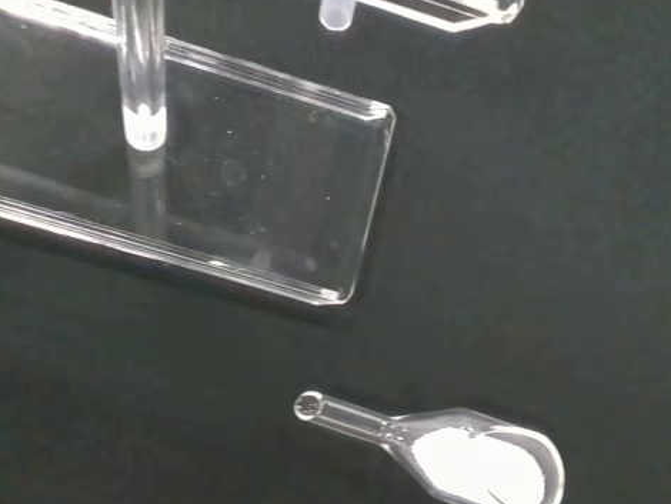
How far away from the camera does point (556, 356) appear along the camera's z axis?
14.43 inches

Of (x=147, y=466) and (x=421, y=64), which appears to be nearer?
(x=147, y=466)

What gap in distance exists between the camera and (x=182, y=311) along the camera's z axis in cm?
34.4

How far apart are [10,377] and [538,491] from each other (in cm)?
20.2

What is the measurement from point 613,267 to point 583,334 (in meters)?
0.036

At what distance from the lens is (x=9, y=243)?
341 millimetres

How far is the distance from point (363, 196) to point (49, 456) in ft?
0.531

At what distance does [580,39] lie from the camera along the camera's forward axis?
1.402 feet

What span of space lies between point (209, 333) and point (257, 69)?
0.403 feet

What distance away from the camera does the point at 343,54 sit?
15.73 inches

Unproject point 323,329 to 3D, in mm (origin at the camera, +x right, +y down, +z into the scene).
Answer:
(-5, 31, 352)

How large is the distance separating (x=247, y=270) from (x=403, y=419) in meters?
0.086

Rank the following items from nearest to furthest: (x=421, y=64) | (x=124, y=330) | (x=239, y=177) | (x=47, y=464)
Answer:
(x=47, y=464) → (x=124, y=330) → (x=239, y=177) → (x=421, y=64)

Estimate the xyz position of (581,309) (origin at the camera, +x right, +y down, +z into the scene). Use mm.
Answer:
(106, 25, 376)

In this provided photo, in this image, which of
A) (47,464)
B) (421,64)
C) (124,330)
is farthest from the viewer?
(421,64)

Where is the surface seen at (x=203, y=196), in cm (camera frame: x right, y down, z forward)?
(-5.5, -2.3, 36.1)

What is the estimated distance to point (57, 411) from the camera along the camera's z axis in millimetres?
323

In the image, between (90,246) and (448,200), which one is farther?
(448,200)

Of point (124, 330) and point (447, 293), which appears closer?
point (124, 330)

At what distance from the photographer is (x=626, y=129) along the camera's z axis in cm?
41.4

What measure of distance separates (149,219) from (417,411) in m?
0.133

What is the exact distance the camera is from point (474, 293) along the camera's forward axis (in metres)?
0.370

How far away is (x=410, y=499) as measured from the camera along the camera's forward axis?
1.097 feet
